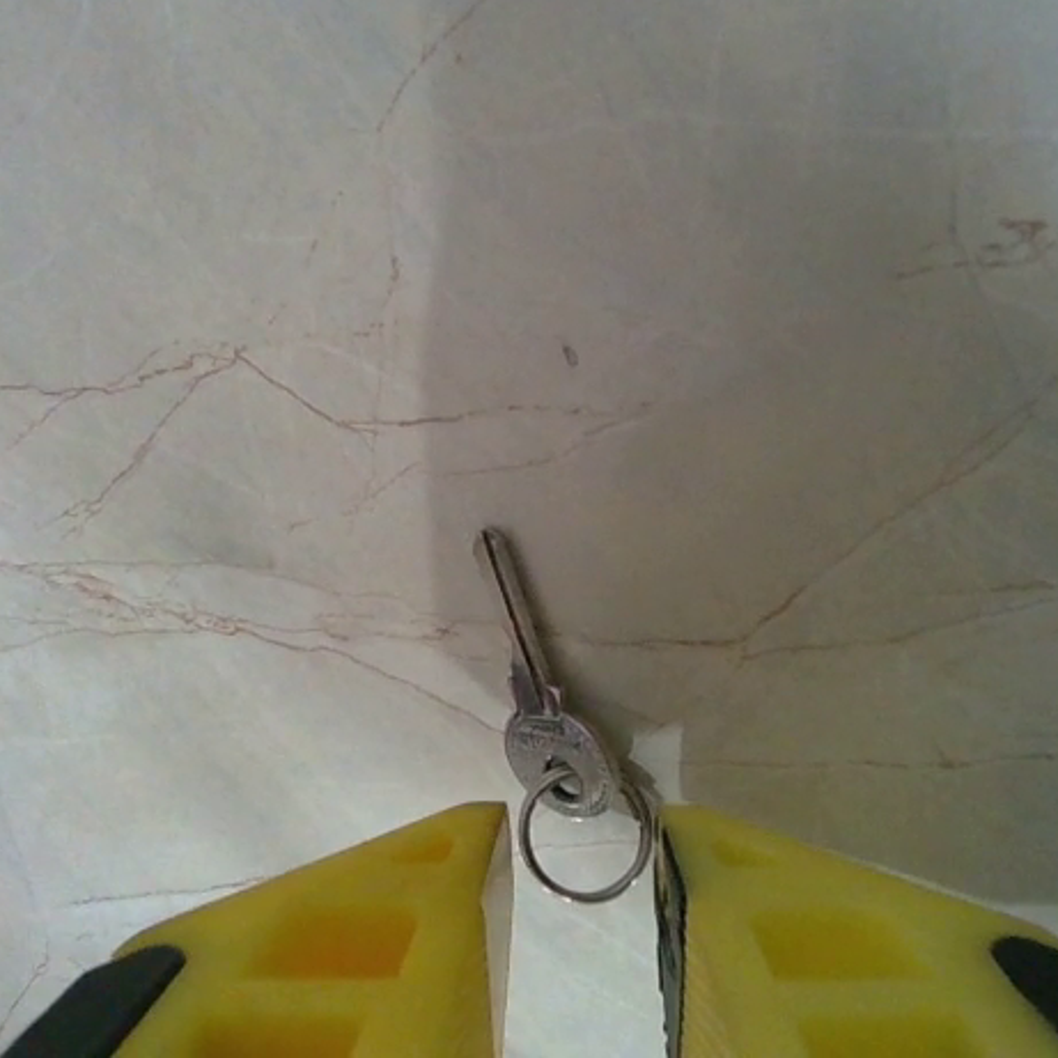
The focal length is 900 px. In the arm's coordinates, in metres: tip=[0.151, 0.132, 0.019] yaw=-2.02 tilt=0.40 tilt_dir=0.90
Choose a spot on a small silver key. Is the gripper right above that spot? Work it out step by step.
Small silver key: at (526, 657)
Spot straight below the gripper: (613, 796)
Offset right in the picture ≈ -0.011 m
Offset up in the picture ≈ 0.015 m
Picture right, in the arm's axes = (cos(yaw), sin(yaw)) = (cos(-2.02), sin(-2.02)) = (-0.434, -0.901)
Picture up, in the arm's axes = (-sin(yaw), cos(yaw)) = (0.901, -0.434)
Move = offset right × picture right + offset up × picture up = -0.011 × (-0.434, -0.901) + 0.015 × (0.901, -0.434) = (0.018, 0.003) m
New position = tip + move = (0.151, 0.132) + (0.018, 0.003) = (0.169, 0.135) m
Length of the move = √(0.018² + 0.003²) = 0.018 m
Lined up (within 0.02 m)? 0.018 < 0.02, so yes
